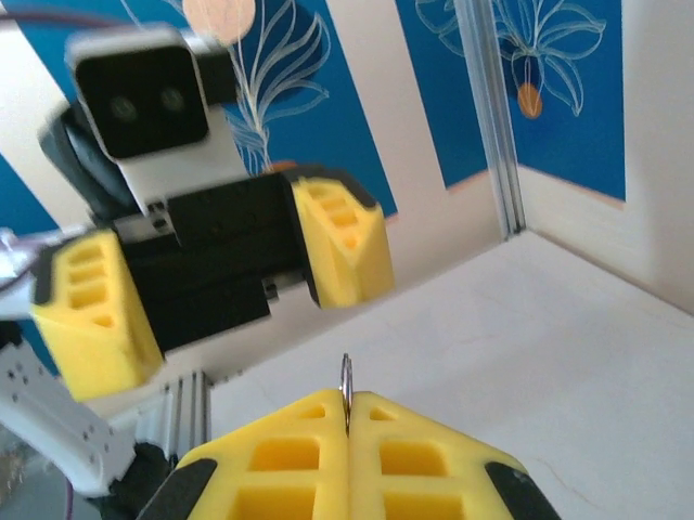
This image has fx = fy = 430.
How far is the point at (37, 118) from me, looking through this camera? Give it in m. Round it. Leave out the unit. 0.61
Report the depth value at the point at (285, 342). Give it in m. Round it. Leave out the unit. 0.88
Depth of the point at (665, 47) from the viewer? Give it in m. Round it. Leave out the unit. 0.47
